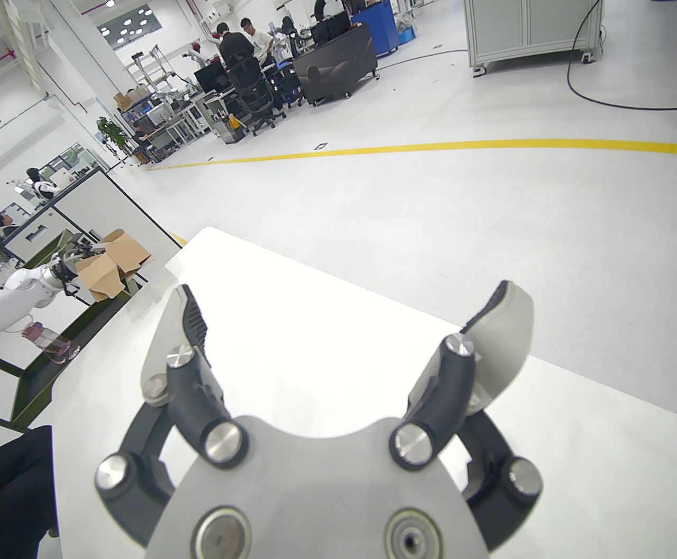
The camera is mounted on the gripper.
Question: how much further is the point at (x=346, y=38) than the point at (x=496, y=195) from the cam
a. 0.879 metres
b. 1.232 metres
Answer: b. 1.232 metres

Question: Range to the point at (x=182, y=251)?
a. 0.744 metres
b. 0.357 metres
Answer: a. 0.744 metres

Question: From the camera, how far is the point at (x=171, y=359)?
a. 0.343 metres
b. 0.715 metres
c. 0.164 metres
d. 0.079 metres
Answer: d. 0.079 metres

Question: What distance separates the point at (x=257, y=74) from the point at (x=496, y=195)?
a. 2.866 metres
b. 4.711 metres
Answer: a. 2.866 metres

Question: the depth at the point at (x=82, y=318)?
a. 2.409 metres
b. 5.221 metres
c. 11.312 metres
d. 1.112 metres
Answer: d. 1.112 metres

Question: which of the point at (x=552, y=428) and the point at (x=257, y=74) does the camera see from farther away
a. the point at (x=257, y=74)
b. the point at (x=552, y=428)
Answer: a. the point at (x=257, y=74)

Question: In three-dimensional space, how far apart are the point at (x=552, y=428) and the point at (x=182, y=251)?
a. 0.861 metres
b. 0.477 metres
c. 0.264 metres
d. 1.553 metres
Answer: a. 0.861 metres

